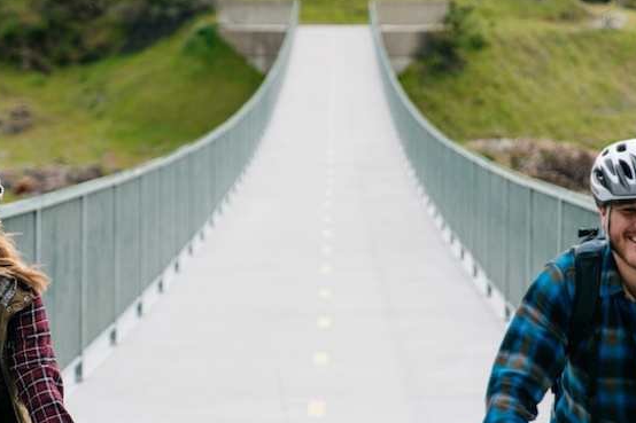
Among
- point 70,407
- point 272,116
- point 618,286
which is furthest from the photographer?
point 272,116

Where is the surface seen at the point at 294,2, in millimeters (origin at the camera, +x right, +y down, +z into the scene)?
(-1110, -9735, 69620)

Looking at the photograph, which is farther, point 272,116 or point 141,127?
point 141,127

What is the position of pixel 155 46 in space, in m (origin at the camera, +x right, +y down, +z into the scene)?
(-7.70, -7.83, 70.43)

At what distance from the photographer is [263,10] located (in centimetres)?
6968

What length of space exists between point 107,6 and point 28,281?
234 ft

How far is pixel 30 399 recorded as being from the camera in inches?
151

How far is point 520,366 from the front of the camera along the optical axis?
3626mm

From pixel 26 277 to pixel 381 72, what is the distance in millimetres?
47669

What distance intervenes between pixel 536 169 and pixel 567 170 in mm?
880

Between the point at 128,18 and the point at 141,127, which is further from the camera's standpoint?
the point at 128,18

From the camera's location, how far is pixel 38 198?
980cm

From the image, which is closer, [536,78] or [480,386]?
[480,386]

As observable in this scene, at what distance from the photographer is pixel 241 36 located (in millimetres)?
65650

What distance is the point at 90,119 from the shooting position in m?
62.8

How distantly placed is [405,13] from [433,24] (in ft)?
8.97

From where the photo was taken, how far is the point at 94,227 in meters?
12.3

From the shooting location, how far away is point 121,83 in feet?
216

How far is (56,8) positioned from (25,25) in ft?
5.83

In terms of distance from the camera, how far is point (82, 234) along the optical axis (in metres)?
11.7

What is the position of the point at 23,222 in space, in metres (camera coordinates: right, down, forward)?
(-1.91, 0.07, 9.57)

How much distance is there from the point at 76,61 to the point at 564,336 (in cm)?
6949

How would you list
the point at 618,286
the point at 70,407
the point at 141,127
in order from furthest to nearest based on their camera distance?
the point at 141,127 > the point at 70,407 > the point at 618,286
